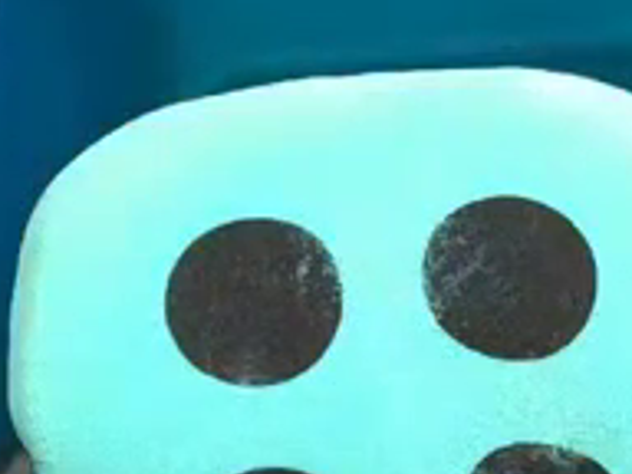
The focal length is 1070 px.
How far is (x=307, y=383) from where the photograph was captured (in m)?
0.101

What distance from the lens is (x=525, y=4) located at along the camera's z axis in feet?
0.703

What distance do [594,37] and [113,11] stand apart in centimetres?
9.6

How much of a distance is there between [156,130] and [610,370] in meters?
0.050

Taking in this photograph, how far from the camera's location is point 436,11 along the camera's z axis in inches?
8.59

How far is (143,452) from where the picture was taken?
100 mm

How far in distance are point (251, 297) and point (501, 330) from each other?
0.024 metres

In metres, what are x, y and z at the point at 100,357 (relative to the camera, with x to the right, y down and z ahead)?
(-0.021, 0.012, 0.102)

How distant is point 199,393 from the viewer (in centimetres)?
10.1

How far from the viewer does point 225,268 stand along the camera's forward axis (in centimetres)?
10.4

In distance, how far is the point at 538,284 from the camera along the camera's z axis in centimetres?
10.1

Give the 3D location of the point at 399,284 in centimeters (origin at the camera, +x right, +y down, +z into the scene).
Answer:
(0.8, 0.5, 10.2)

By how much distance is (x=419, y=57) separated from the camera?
0.760 ft

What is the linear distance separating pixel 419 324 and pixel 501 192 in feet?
0.049

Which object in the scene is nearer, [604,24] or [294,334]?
[294,334]

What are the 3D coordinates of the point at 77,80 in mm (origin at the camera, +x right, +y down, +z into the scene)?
(-44, -28, 200)

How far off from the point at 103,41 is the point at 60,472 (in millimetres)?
124

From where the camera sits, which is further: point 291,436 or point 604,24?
point 604,24

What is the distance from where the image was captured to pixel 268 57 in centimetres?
23.6
